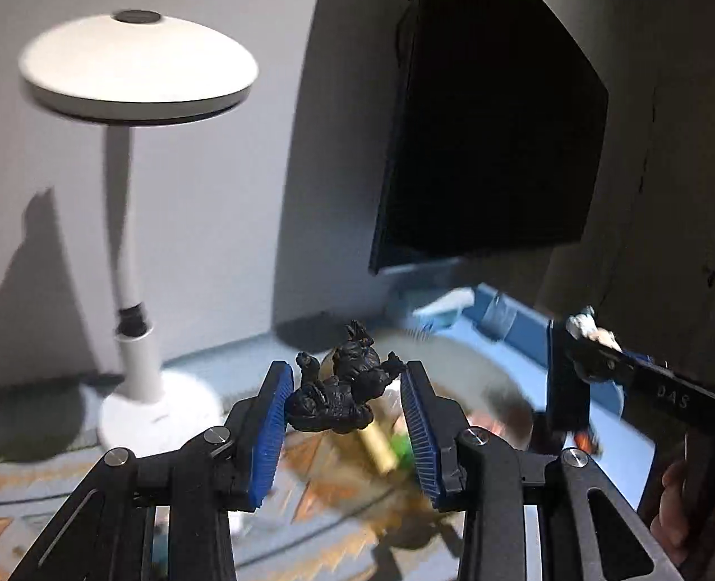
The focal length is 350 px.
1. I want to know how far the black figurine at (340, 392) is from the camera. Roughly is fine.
Approximately 12 centimetres.
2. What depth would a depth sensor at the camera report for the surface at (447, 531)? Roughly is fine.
Somewhere near 29 centimetres.
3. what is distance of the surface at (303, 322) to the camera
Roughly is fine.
Its depth is about 55 centimetres.
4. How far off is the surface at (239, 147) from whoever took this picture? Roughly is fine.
It's 36 centimetres away.
